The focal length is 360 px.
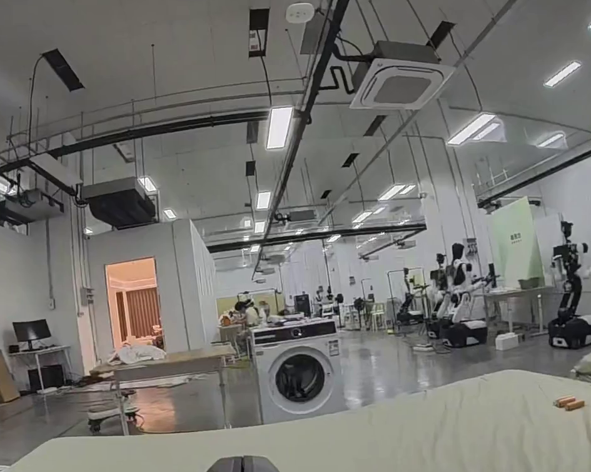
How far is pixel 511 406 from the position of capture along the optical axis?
93.0 centimetres

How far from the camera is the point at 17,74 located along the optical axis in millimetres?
4422

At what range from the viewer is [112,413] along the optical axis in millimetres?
2853

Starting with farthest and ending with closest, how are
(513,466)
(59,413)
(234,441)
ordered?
(59,413) → (234,441) → (513,466)

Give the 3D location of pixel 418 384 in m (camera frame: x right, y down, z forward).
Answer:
(1.358, 1.506, 3.422)

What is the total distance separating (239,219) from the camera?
29.053 ft

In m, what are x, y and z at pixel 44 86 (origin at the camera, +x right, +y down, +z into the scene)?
(-4.275, -2.957, 5.008)

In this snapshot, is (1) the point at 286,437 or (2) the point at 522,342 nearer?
(1) the point at 286,437

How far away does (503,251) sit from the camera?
5.731 meters

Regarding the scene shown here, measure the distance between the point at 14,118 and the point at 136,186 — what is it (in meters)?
3.118

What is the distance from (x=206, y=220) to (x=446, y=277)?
225.31 inches

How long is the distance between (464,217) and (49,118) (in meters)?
9.015

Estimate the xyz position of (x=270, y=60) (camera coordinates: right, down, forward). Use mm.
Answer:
(-356, -3281, 6178)

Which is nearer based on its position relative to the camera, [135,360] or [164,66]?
[135,360]

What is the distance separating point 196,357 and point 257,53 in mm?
5543

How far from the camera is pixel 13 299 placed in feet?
15.953

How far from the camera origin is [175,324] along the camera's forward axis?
6.841 metres

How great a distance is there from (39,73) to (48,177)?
199.3 centimetres

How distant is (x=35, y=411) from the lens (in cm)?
333.9

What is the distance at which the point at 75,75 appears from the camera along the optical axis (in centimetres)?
507.4

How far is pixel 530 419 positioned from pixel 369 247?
8.233 meters

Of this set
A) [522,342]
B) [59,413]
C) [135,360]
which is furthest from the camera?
[522,342]

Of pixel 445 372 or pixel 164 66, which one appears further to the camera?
pixel 164 66
